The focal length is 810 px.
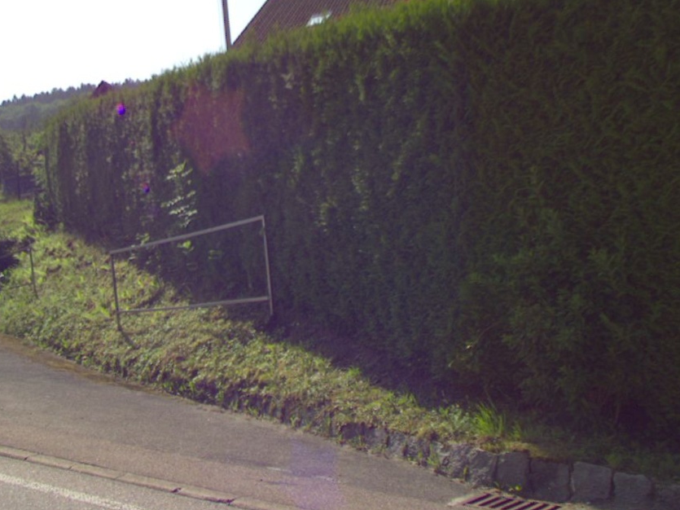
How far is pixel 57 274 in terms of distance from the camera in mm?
18833

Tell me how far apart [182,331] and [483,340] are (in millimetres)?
5338

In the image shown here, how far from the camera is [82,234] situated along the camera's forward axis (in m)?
19.7

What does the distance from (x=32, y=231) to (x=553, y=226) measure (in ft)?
73.7

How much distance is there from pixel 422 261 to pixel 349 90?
1.87 metres

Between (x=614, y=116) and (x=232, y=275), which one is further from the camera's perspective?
(x=232, y=275)

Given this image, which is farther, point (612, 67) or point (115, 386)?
point (115, 386)

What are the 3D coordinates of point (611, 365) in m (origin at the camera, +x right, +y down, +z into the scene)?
(1.81, 0.74, 6.10)

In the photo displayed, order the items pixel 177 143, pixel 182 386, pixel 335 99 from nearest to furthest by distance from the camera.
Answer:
pixel 335 99, pixel 182 386, pixel 177 143

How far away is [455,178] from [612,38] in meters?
1.41

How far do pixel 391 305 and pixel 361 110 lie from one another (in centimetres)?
177

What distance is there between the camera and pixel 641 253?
6087mm

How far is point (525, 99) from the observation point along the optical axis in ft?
21.2

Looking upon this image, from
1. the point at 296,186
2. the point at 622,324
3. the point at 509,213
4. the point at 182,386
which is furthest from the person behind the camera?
the point at 182,386

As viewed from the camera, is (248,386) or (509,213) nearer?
(509,213)

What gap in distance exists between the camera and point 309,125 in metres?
8.67

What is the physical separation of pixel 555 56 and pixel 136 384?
6.86 m

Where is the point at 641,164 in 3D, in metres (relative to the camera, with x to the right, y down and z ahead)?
(2.00, -0.60, 6.13)

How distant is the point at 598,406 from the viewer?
20.0 feet

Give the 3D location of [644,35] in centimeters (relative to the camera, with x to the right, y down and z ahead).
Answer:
(200, -144, 607)

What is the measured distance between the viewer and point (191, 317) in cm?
1135

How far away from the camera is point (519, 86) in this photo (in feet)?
21.2

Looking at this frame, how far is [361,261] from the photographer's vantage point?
25.8 feet
